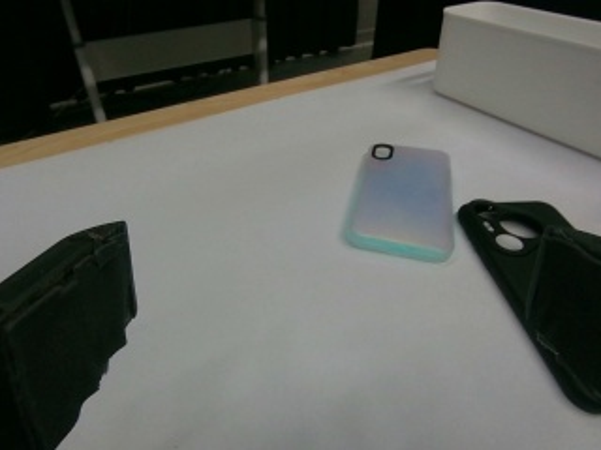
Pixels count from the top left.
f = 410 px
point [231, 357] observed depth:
21.7 cm
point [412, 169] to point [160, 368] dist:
25.3 cm
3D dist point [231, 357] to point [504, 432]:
13.7 cm
